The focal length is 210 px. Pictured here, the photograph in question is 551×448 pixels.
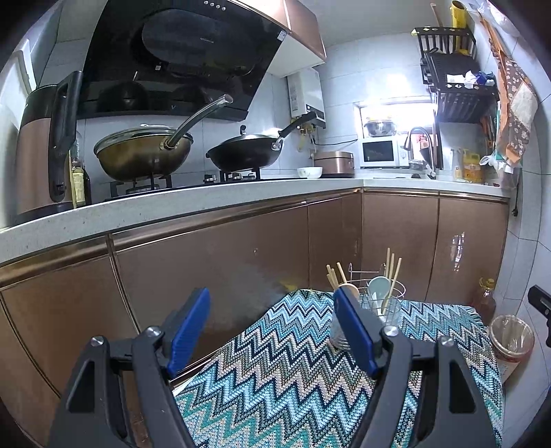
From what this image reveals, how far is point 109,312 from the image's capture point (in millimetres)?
260

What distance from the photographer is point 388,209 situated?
1.04 m

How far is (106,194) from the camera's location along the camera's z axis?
630 millimetres

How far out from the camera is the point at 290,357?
378mm

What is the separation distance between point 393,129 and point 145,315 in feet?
6.03

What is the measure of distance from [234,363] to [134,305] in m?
0.22

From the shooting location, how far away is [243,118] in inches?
42.29

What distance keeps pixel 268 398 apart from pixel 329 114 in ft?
6.48

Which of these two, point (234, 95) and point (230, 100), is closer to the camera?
point (230, 100)

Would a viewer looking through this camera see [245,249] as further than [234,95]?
No

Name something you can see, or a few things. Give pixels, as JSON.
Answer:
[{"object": "lined bin", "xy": [511, 338]}]

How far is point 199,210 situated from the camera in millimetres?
387

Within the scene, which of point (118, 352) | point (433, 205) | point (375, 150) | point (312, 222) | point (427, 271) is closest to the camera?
point (118, 352)

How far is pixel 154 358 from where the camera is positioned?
6.2 cm

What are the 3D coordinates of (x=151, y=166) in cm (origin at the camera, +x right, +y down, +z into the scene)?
(-33.9, -18.1, 50.0)

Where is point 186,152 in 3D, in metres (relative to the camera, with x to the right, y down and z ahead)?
(-0.267, -0.246, 0.581)

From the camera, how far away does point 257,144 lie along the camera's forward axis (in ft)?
2.42

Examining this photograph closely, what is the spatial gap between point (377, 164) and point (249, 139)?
1.21 m
